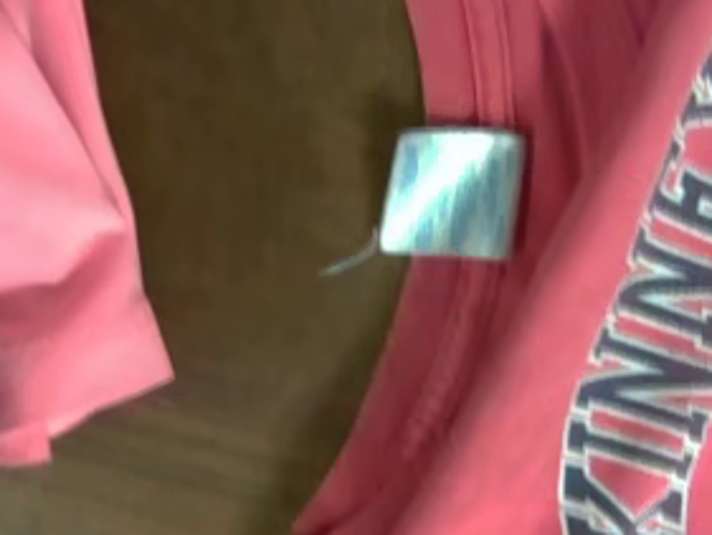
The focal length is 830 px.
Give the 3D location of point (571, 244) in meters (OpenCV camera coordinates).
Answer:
(0.054, -0.005, 0.212)

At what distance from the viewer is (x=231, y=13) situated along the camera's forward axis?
21.6 centimetres

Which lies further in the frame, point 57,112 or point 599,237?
point 599,237

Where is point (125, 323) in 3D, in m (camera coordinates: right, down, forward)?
(-0.054, 0.013, 0.188)

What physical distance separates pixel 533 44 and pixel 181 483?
15.2cm

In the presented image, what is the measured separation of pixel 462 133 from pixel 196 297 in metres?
0.082

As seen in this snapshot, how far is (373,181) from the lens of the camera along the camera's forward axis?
22.4 cm

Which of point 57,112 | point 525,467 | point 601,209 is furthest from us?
point 525,467

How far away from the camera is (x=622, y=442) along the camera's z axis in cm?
23.4

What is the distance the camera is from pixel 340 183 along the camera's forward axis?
223 mm

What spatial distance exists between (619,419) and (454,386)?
0.156 feet

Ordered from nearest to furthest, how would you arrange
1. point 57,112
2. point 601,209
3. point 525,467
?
point 57,112 → point 601,209 → point 525,467

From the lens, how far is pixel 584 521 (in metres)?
0.235

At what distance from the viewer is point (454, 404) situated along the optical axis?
0.229 m

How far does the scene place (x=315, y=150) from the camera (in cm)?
22.2

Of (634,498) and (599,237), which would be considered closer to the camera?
(599,237)

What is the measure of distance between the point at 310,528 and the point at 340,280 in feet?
0.233

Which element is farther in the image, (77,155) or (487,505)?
(487,505)

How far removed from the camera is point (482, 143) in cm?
21.5

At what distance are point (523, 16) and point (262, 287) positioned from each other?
0.099 m

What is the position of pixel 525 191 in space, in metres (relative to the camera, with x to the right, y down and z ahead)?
(0.045, -0.020, 0.223)

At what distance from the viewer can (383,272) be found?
0.226 metres

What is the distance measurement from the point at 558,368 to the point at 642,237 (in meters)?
0.042
